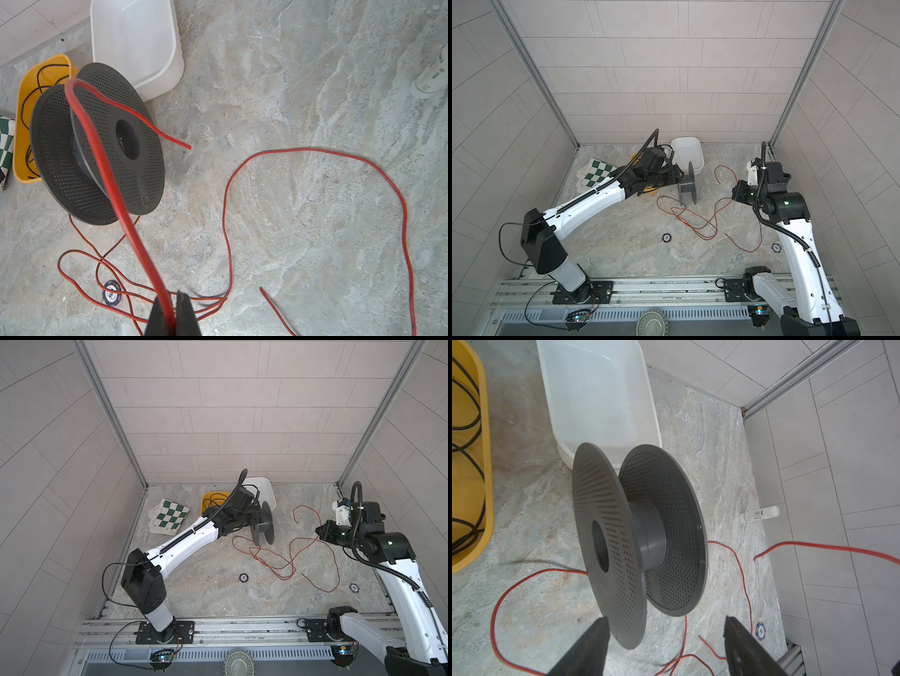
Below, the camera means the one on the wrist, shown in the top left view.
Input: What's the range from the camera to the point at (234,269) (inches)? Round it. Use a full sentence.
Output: In this image, the depth of the point at (234,269) is roughly 14 in.
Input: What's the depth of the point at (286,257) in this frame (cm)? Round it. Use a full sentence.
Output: The camera is separated from the point at (286,257) by 34 cm.
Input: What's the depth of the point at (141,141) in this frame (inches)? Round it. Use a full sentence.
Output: From the viewpoint of this photo, the point at (141,141) is 12 in away.
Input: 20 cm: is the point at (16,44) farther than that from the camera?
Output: Yes
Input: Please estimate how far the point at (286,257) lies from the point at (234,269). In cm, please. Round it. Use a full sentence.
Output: The segment joining the point at (286,257) and the point at (234,269) has a length of 7 cm.
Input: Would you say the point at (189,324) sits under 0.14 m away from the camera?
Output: Yes
